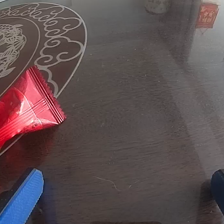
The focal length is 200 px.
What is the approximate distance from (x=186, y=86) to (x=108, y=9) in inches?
6.66

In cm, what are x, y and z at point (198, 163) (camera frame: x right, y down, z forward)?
(5.6, 3.4, 11.9)

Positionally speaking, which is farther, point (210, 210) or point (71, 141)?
point (71, 141)

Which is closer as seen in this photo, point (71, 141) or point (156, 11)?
point (71, 141)

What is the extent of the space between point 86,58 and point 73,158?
0.102 meters

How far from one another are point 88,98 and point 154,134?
0.059m

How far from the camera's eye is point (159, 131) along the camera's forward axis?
13.5 cm

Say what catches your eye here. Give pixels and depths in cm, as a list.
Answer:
- red snack packet (19,111): 11.6 cm

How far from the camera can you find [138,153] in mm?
126

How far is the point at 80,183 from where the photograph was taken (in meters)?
0.116

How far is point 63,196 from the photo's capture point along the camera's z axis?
0.112 meters

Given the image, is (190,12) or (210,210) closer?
(210,210)

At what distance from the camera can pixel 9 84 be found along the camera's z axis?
17.3cm

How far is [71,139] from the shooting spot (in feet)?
0.443

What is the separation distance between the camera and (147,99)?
0.501 feet

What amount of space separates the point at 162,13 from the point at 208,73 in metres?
0.125

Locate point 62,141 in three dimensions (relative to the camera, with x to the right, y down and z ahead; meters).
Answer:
(-0.034, 0.021, 0.134)

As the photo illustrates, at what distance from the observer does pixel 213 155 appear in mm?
121
